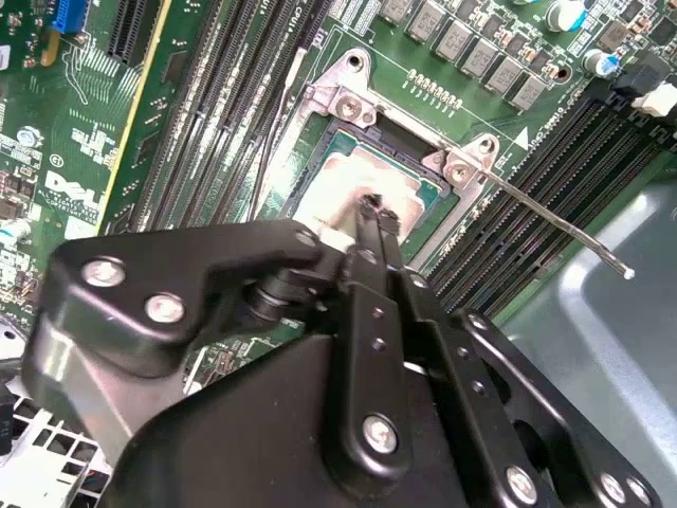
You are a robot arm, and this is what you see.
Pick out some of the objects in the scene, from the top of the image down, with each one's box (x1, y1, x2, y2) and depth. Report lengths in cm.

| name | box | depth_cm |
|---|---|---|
| green motherboard | [0, 0, 677, 329] | 15.1 |
| black memory slot | [155, 0, 277, 229] | 15.8 |
| black memory slot | [131, 0, 246, 231] | 15.9 |
| black memory slot | [108, 0, 161, 67] | 12.8 |
| black memory slot | [299, 0, 334, 50] | 13.2 |
| green riser circuit board | [0, 0, 141, 329] | 15.3 |
| black memory slot | [185, 1, 313, 225] | 13.8 |
| cylindrical capacitor | [582, 49, 620, 78] | 13.1 |
| white plastic connector | [632, 83, 677, 117] | 12.6 |

